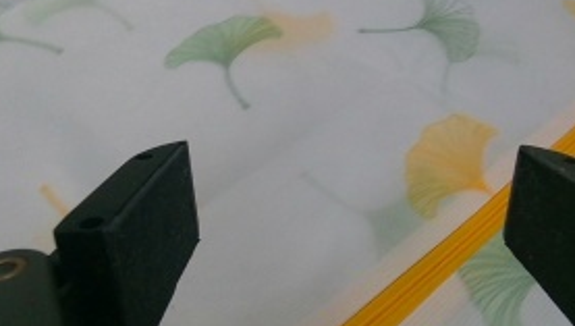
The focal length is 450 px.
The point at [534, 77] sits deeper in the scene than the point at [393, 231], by 4.3 cm.
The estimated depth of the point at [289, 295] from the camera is 14.7 cm.
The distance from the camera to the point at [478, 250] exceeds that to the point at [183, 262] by 5.7 cm.
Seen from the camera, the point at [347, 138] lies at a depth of 18.5 cm.
